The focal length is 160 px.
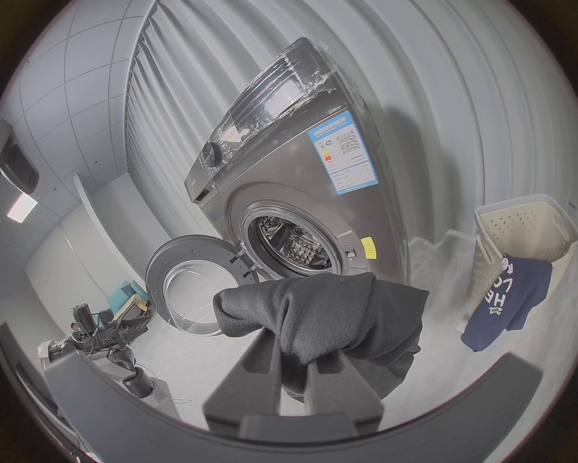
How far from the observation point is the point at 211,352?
2.671 feet

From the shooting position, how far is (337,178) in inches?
9.12

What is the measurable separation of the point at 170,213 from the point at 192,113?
2.12 m

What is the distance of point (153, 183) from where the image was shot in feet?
6.75

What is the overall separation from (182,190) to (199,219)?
43.1 centimetres

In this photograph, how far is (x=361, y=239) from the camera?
278mm

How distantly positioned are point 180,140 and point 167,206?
166.5 centimetres

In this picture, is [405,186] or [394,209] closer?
[394,209]

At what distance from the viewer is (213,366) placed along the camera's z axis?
70.8 centimetres

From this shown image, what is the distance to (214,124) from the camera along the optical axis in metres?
0.86

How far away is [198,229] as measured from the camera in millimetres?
2064

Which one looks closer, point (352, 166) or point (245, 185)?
point (352, 166)

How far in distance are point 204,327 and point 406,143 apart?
45.38 inches

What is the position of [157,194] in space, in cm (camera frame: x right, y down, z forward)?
(-230.9, -64.8, 219.7)

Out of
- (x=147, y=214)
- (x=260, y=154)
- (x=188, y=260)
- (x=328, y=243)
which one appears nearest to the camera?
(x=260, y=154)

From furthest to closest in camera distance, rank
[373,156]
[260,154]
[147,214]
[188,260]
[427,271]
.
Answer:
[147,214] → [427,271] → [188,260] → [260,154] → [373,156]

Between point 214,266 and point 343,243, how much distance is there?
447mm

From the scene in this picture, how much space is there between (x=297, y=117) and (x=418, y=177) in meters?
0.69

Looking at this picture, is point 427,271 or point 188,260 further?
point 427,271

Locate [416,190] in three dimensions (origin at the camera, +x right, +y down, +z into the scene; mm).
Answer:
(619, -196, 620)

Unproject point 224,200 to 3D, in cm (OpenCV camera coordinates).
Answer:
(-18.7, -8.9, 42.8)

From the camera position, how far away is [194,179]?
439mm

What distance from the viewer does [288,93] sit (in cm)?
17.4
